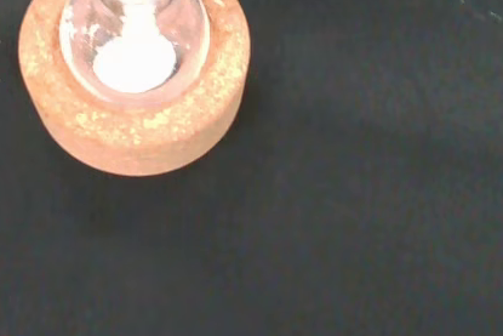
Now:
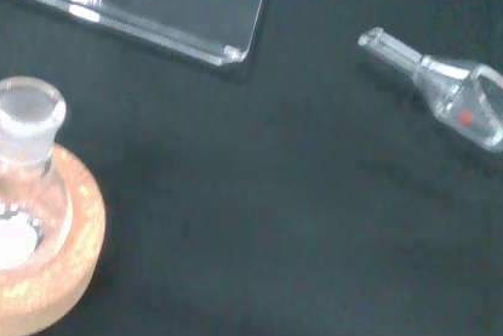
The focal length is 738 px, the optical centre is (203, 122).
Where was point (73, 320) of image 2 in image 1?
[225, 150]
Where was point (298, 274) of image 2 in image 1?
[487, 77]
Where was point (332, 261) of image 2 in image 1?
out of view
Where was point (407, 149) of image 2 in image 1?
out of view
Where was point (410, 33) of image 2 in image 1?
out of view
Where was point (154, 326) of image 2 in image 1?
[318, 150]
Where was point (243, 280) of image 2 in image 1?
[418, 90]
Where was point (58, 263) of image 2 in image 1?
[201, 87]
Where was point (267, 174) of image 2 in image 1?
out of view
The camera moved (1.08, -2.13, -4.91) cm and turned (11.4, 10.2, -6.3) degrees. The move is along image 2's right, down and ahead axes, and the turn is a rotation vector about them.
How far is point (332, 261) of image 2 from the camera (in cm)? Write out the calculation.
Match in image 1: out of view, so can't triangulate
Depth ~ 36.0 cm
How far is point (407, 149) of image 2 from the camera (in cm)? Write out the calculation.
Match in image 1: out of view, so can't triangulate
Depth ~ 41.0 cm
